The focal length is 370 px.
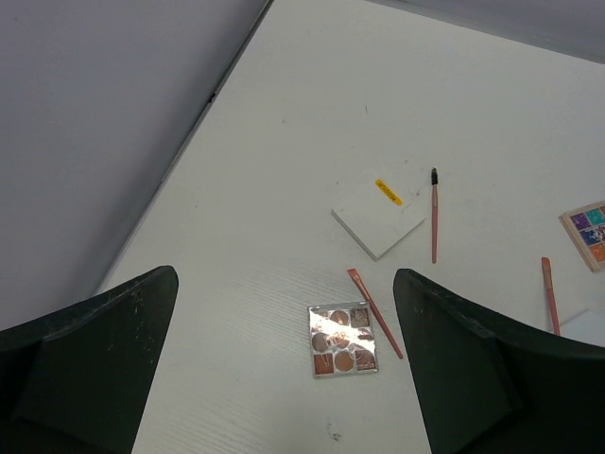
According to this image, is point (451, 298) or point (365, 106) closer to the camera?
point (451, 298)

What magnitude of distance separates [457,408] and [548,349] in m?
0.03

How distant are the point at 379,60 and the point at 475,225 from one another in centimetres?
26.5

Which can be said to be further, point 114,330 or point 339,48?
point 339,48

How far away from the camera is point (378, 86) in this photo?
1.616ft

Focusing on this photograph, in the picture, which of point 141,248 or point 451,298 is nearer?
point 451,298

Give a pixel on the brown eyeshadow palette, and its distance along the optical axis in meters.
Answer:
[342, 339], 0.369 meters

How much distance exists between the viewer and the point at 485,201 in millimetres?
427

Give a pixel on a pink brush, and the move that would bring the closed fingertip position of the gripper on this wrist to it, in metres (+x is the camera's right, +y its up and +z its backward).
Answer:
[434,216], offset (0.161, 0.036, -0.273)

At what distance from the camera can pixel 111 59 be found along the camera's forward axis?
34.7 cm

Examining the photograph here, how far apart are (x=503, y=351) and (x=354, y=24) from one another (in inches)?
22.49

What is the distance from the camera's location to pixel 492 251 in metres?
0.41

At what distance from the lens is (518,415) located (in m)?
0.07

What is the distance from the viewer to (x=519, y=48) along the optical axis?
510 millimetres

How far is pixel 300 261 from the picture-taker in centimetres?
40.8

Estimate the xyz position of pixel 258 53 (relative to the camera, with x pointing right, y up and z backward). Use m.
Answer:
(-0.057, 0.255, -0.522)

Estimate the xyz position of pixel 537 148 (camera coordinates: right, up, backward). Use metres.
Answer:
(0.294, 0.104, -0.450)

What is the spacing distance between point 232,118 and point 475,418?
46.0 cm

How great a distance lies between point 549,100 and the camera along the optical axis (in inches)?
18.74
